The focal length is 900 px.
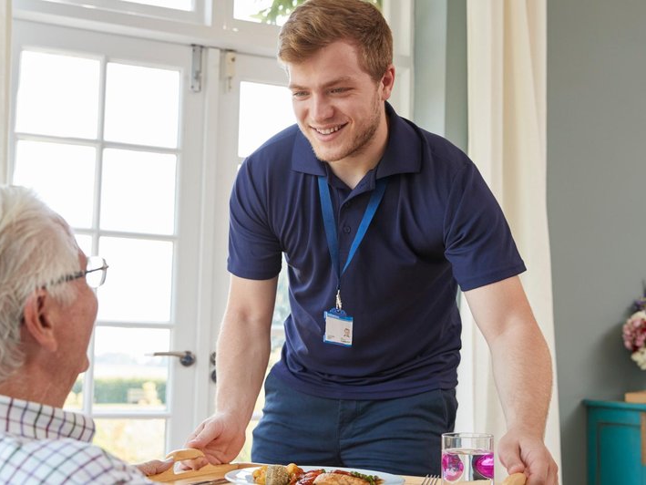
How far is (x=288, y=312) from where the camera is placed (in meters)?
3.67

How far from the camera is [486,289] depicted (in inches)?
77.7

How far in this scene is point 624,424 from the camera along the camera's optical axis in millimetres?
3729

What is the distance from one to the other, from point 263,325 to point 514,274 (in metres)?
0.64

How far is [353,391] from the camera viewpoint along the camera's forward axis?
2062 mm

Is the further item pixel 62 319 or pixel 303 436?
pixel 303 436

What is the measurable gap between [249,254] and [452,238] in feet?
1.68

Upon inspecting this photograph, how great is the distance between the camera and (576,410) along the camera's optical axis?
12.9 ft

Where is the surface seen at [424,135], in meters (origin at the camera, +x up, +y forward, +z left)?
(0.26, 2.18, -0.24)

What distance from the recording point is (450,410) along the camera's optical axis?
2.11m

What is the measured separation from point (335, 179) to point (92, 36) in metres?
1.63

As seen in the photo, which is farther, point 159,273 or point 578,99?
point 578,99

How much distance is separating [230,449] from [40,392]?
2.69 feet

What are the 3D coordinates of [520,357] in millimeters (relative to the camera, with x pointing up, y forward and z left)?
(-240, 1882, -412)

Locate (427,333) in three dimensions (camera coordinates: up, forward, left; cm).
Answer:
(-21, 211, -24)

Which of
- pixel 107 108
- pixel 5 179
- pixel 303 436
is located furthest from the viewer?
pixel 107 108

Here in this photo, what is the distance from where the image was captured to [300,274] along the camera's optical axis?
7.18 ft

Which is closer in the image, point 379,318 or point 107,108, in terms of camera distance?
point 379,318

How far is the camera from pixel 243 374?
2.18m

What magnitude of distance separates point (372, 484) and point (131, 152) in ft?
7.16

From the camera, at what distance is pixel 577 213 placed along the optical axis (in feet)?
13.2

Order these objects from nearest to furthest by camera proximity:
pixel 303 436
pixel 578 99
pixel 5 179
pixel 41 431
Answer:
pixel 41 431 < pixel 303 436 < pixel 5 179 < pixel 578 99

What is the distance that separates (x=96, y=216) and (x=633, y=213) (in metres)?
2.43
